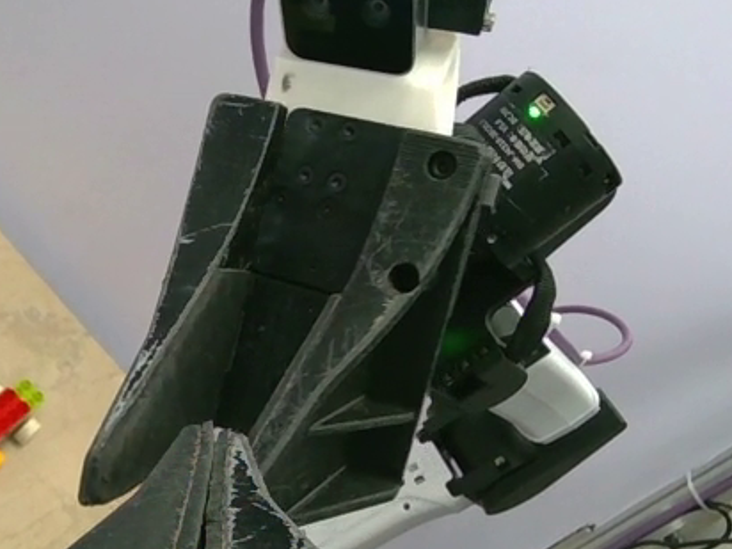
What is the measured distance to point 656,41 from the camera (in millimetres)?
767

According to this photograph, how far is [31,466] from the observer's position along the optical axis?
2.320 feet

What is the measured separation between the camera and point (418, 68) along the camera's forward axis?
23.5 cm

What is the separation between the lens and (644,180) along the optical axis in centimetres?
78.8

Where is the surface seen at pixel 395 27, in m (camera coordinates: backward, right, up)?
(-0.224, 0.007, 0.070)

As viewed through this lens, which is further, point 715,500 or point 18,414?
point 715,500

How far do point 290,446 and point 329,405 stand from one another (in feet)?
0.078

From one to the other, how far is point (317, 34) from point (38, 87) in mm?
788

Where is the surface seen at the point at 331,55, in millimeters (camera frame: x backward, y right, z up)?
(-237, -11, 66)

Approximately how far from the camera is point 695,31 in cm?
75.9

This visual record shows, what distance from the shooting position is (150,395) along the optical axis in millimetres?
171

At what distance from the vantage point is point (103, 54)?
87.8 centimetres

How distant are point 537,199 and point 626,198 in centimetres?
53.7

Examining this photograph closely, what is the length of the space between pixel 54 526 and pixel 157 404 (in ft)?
1.968

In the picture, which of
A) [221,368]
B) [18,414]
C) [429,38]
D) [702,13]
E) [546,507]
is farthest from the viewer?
[546,507]

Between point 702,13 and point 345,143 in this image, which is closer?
point 345,143

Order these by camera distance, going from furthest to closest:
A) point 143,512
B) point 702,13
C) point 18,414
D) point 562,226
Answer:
point 702,13 > point 18,414 > point 562,226 > point 143,512

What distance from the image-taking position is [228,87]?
85.4 cm

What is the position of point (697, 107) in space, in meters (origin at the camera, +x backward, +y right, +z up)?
(-0.769, 0.304, 0.154)

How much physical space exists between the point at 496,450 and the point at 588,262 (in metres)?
0.301

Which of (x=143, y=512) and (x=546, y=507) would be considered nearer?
(x=143, y=512)

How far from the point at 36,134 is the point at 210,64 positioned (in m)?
0.248

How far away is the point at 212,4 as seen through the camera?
2.765 ft
